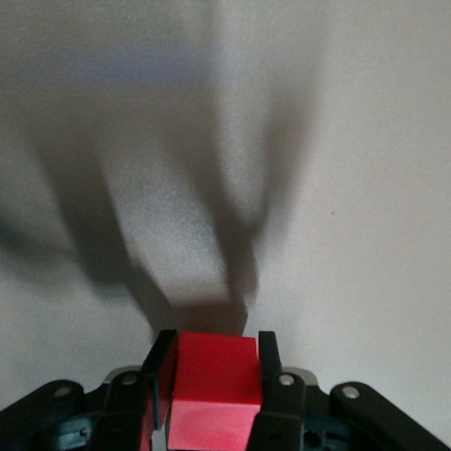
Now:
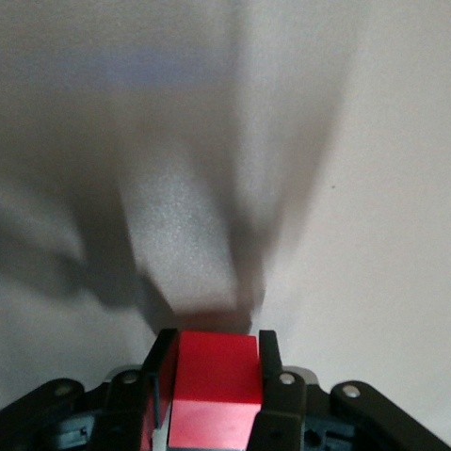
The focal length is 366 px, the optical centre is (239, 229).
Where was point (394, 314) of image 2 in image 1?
[395, 305]
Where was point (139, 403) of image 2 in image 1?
on the gripper
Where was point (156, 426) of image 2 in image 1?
on the gripper
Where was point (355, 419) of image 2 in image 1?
on the gripper
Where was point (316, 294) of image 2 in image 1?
[312, 286]
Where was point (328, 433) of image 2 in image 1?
on the gripper
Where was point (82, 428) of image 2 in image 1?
on the gripper
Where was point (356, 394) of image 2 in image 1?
on the gripper
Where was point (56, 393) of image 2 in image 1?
on the gripper
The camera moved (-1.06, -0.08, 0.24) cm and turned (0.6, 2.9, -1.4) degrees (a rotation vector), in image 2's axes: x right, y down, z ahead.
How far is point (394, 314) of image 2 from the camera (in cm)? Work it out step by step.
Same point in image 1: (395, 305)
Lens distortion: small
Corrected for the turn = (395, 305) rotated by (-0.6, -2.9, 1.4) degrees = (372, 311)
Shift in x = 372 − 394 = -22 px
Pixels from centre = 372 − 239 = 133 px
Depth = (focal length × move right − pixels from centre × move ahead) ÷ shift = (366 × (-1.06) − 133 × 0.24) ÷ (-22) = (-387.96 − 31.92) ÷ (-22) = -419.88 ÷ (-22) = 19.1 cm
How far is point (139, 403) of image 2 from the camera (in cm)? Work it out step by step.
Same point in image 1: it moves with the camera, so can't triangulate
Depth by eye ≈ 10.2 cm
